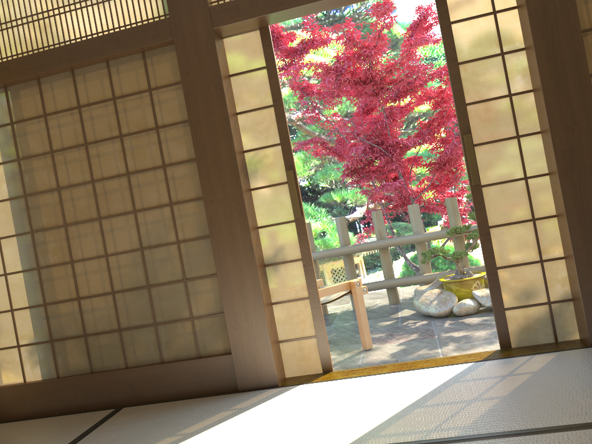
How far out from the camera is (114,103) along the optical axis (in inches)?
142

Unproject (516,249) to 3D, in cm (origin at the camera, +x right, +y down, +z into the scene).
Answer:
(131, 16, 329)

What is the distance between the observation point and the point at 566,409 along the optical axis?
229 cm

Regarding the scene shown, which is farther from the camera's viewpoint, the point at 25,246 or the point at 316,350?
the point at 25,246

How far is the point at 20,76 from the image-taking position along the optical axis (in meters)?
3.63

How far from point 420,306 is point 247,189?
2350mm

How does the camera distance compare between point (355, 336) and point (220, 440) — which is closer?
point (220, 440)

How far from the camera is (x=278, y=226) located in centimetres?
355

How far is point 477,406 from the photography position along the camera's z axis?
2.50 m

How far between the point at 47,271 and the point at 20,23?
1675 mm

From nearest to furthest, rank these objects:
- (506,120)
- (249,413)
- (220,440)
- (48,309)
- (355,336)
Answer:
(220,440)
(249,413)
(506,120)
(48,309)
(355,336)

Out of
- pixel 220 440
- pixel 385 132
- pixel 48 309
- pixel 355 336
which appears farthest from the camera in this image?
pixel 385 132

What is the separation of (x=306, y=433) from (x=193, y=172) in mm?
1761

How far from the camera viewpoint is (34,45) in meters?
3.70

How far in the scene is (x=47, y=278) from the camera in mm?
3747

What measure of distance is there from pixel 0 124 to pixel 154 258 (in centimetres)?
143

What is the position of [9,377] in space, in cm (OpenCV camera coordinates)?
(-197, 107, 383)

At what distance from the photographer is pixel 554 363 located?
9.40ft

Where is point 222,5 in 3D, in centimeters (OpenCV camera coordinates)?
(-45, -132, 336)

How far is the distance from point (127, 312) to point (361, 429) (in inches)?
72.9

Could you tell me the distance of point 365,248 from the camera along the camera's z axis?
19.4ft

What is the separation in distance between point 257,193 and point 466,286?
250 cm

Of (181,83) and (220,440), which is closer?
(220,440)
